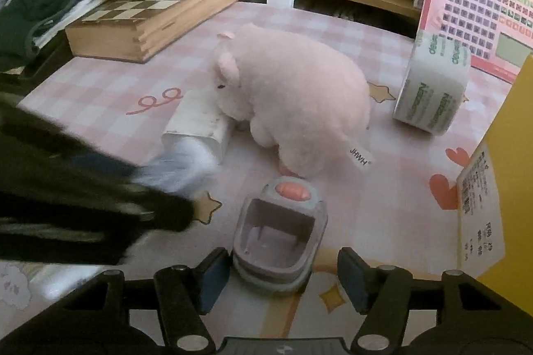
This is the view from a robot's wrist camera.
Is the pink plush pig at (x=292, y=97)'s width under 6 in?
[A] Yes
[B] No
A

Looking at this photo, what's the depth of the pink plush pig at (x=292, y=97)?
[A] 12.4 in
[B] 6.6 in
B

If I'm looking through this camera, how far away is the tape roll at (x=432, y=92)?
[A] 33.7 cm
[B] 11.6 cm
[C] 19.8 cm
C

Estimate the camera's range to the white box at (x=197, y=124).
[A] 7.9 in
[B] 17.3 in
A

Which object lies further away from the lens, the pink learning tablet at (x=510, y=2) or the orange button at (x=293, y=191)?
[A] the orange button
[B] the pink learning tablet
B

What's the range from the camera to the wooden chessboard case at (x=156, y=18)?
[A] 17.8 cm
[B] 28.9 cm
B

